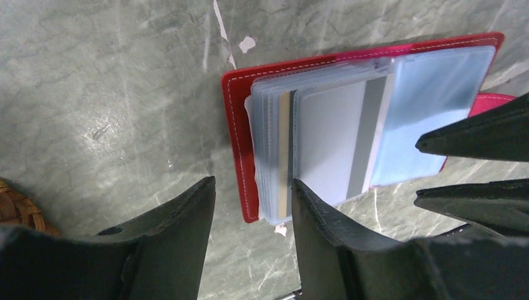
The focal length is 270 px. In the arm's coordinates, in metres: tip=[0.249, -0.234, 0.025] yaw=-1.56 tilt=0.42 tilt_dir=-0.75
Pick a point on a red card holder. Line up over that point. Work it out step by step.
Red card holder: at (237, 79)
Going straight down, the gripper lands at: (247, 169)
Gap right in the picture ≈ -0.003 m
Gap up in the picture ≈ 0.055 m
Picture right, in the arm's axes = (cos(yaw), sin(yaw)) = (cos(-1.56), sin(-1.56)) = (0.011, -1.000)
Picture up, in the arm's axes = (-sin(yaw), cos(yaw)) = (1.000, 0.011)
Move = gap right · picture right + gap up · picture up = -0.003 · (0.011, -1.000) + 0.055 · (1.000, 0.011) = (0.055, 0.004) m
Goal = tip + move = (0.249, -0.234) + (0.055, 0.004) = (0.304, -0.230) m
Distance to move = √(0.055² + 0.004²) = 0.055 m
Lined up before the move (within 0.02 m)? 0.055 ≥ 0.02, so no
